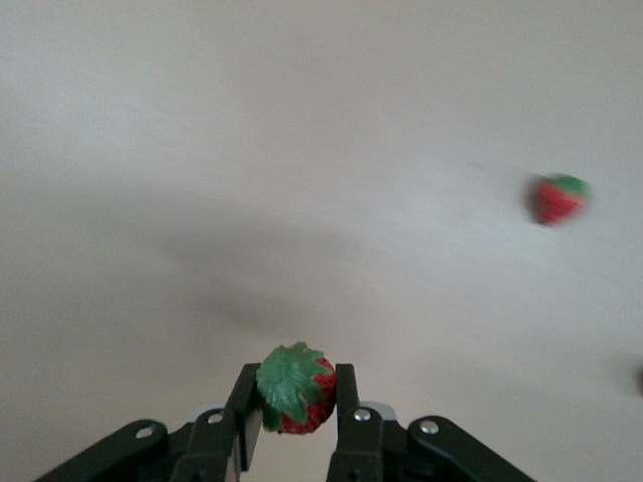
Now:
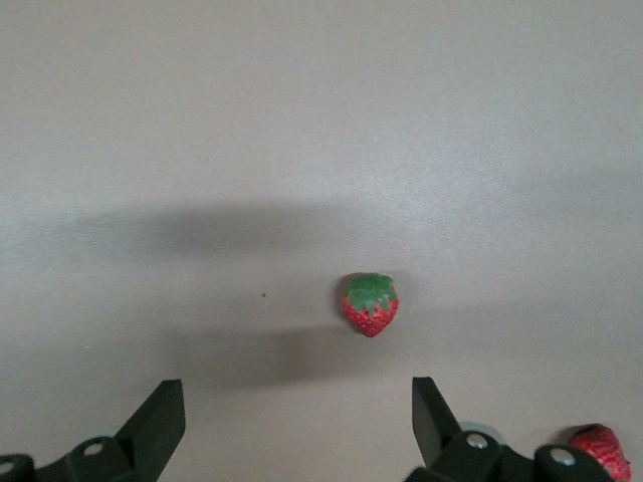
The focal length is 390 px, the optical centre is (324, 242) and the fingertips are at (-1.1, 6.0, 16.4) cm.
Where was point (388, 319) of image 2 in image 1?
[573, 206]
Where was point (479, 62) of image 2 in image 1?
out of view
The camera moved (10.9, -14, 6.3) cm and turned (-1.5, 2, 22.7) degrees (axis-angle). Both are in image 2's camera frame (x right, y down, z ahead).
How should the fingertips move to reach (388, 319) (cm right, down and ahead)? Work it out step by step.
Match in image 1: (573, 206)
Lens distortion: small
Corrected for the turn = (573, 206) rotated by (1.5, -2, -22.7) degrees = (522, 107)
Parallax in y = 107 − 319 = -212 px
Pixels from centre = 107 − 242 = -135 px
Depth = (focal length × move down − pixels from centre × move ahead) ÷ parallax = (390 × (-14) − (-135) × 6.3) ÷ (-212) = (-5460 − (-850.5)) ÷ (-212) = -4609.5 ÷ (-212) = 21.7 cm
Right of the camera = (x − centre x) × depth ÷ focal length = (388 − 324) × 21.7 ÷ 390 = 3.6 cm
Down from the camera = (y − centre y) × depth ÷ focal length = (319 − 242) × 21.7 ÷ 390 = 4.3 cm
Offset = (right, down, depth) − fingertips = (3.6, 4.3, 21.7) − (-1.1, 6.0, 16.4) = (4.7, -1.7, 5.3) cm
Between the fingers? no
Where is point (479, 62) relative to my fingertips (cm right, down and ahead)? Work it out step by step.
Match in image 1: out of view, so can't triangulate
Estimated depth ≈ 22.5 cm
Right of the camera ≈ 9.1 cm
Down from the camera ≈ -10.5 cm
Offset = (right, down, depth) − fingertips = (9.1, -10.5, 22.5) − (-1.1, 6.0, 16.4) = (10.2, -16.5, 6.1) cm
Between the fingers? no
